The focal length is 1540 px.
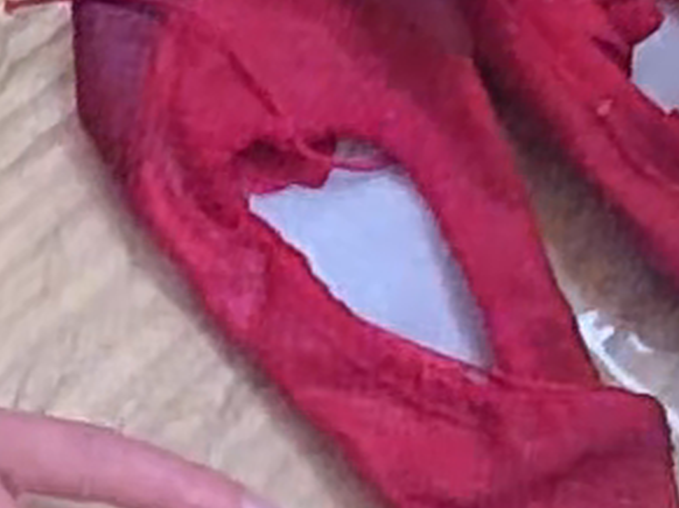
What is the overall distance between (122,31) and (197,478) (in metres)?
0.100

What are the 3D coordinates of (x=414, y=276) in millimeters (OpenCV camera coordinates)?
(15, 4, 313)

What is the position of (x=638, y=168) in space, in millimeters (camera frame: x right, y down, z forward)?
(59, -17, 309)

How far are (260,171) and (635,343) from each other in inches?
3.41

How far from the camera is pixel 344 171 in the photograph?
0.319 meters

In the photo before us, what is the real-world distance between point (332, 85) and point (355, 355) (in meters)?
0.056

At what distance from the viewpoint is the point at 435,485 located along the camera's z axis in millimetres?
299

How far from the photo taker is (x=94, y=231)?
0.325 m

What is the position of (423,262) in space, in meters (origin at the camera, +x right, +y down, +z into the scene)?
(0.017, 0.002, 0.313)

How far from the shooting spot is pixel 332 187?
0.319 meters

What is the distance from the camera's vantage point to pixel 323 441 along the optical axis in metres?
0.314

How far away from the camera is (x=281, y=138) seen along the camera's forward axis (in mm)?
318

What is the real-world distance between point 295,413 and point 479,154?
0.212 feet

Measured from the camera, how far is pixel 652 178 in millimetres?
309

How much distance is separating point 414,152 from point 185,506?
0.087 m

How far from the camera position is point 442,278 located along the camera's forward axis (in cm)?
31.3

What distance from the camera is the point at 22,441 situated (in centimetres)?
28.1
